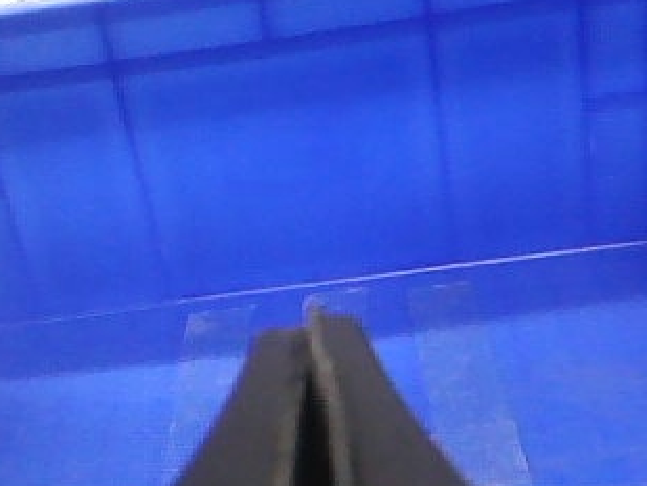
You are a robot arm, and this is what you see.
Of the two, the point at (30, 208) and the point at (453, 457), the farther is the point at (30, 208).
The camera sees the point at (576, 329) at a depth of 0.434 m.
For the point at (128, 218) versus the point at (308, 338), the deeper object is the point at (128, 218).
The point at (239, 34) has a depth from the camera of 0.423 m.
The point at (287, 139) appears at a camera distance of 0.447 m.
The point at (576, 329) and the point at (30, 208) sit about 0.244 m from each other.
